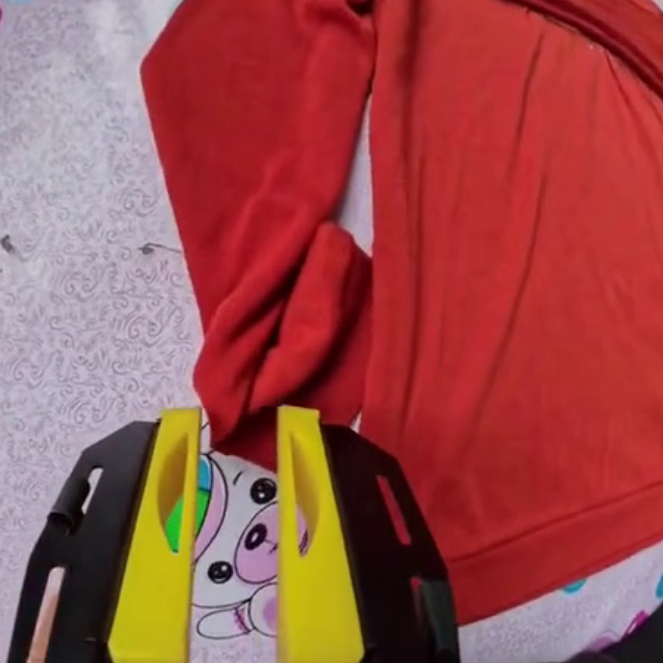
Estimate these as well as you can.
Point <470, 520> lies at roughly 0.21 m from the camera.
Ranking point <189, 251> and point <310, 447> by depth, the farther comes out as point <189, 251>.
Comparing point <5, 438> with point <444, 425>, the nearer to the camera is point <5, 438>.
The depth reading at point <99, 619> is 0.05 m.
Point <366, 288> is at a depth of 0.19 m.
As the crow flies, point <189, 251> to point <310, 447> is 0.11 m.
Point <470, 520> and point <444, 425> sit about 0.06 m from each other.
